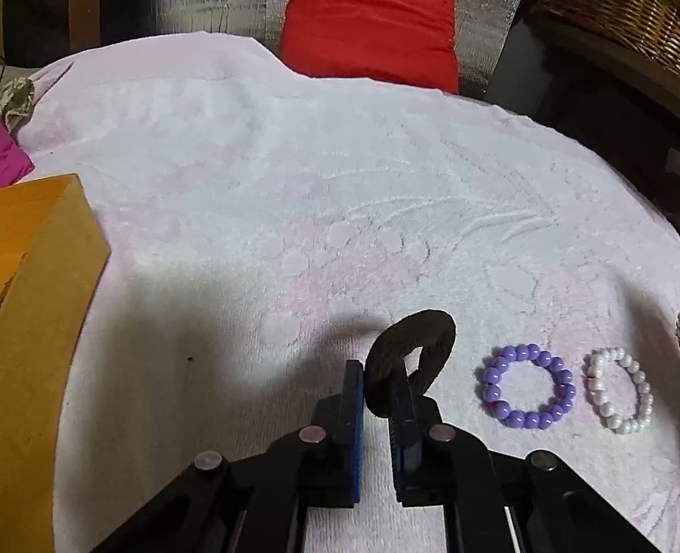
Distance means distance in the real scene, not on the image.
The estimated distance from the point at (481, 93) to the point at (645, 173) is 53.5 centimeters.
Of the pair the point at (645, 173) and the point at (481, 93), the one farther out is the point at (481, 93).
The camera sees the point at (544, 374) at a depth of 15.7 centimeters.
The z-distance from the camera to the point at (252, 193) is 23.0 centimeters.
The estimated depth of the point at (481, 455) from the camera is 6.3 centimeters.
The distance between the lens and the point at (277, 31) is 68.3 centimeters.
